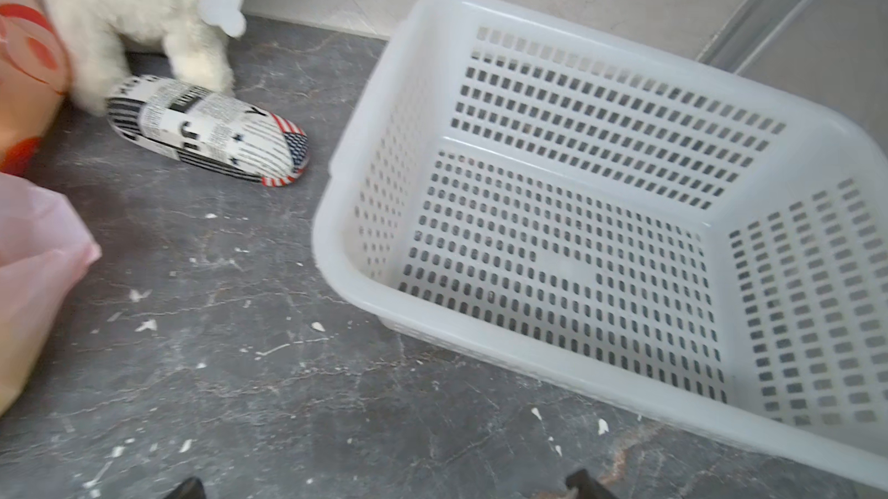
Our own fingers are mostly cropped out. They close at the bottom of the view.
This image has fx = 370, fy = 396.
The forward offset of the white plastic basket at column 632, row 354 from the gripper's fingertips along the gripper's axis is 16cm.
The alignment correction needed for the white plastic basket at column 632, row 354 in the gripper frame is 17cm to the right and 8cm down.
